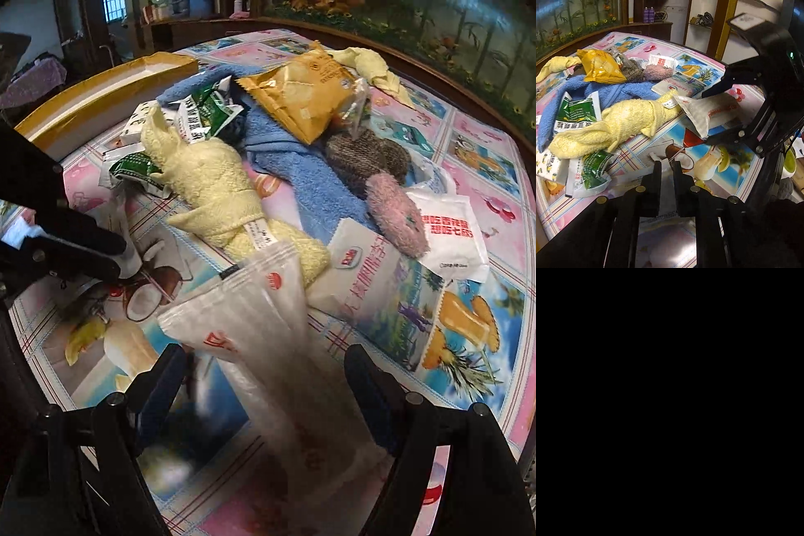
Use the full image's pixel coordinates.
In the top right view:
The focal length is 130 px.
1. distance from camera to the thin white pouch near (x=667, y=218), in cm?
11.1 cm
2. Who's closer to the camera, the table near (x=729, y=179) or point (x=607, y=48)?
The table near (x=729, y=179)
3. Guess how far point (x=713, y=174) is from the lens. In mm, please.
146 mm
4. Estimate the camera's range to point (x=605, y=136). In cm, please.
12.0 cm
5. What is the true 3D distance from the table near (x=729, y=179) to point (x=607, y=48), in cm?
55.9 cm
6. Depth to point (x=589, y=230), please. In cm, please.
3.9 cm
